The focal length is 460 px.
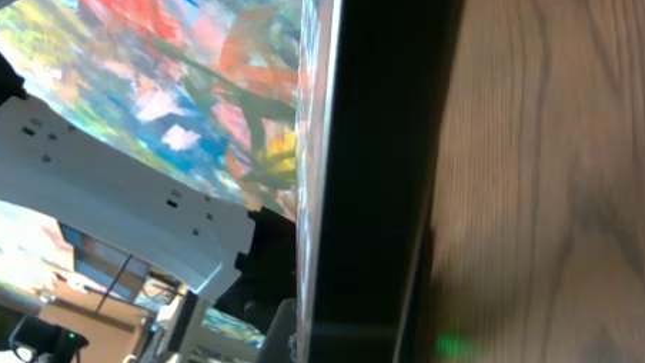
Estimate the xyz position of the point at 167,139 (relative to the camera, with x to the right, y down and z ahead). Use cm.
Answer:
(-46.5, -12.7, 136.8)

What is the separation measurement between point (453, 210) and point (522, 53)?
0.523 feet

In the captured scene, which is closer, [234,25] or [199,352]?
[234,25]

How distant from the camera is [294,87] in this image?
3.436 ft

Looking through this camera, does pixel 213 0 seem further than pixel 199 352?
No

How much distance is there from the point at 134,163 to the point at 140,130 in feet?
3.689

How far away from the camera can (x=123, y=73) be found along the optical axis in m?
1.147

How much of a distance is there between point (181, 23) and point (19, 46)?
52.7cm

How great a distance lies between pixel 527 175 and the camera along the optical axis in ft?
1.180

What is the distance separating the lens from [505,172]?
384mm

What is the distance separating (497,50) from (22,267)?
3.974 metres

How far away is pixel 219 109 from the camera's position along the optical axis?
118.4cm

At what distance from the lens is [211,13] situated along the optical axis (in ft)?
3.008

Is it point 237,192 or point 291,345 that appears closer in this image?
point 291,345

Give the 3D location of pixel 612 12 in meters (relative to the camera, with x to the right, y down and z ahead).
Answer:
(0.216, -0.126, 0.343)

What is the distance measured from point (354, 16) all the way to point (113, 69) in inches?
49.29

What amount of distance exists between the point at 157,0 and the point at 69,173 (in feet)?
2.441

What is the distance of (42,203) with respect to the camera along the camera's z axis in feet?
0.953

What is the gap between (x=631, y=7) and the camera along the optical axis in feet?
1.071

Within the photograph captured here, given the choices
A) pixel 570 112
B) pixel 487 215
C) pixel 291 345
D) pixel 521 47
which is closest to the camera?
pixel 291 345

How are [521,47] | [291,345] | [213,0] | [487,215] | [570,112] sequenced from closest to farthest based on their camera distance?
[291,345], [570,112], [487,215], [521,47], [213,0]

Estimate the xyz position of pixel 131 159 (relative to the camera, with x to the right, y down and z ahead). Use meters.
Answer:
(-0.137, -0.016, 0.328)

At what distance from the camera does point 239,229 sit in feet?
1.151
